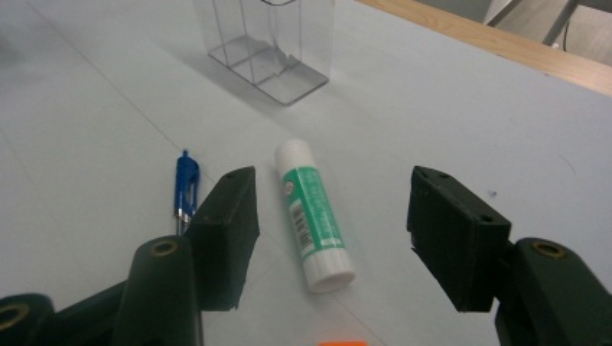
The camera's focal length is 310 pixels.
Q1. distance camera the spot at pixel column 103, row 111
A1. I'd say 0.272 m.

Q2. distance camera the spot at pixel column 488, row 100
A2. I'd say 0.275 m.

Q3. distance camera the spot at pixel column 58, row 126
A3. I'd say 0.261 m.

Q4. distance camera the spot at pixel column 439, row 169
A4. I'd say 0.227 m.

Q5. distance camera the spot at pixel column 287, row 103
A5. I'd say 0.273 m.

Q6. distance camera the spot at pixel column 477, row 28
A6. I'd say 0.396 m.

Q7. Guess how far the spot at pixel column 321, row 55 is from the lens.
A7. That's 0.264 m.

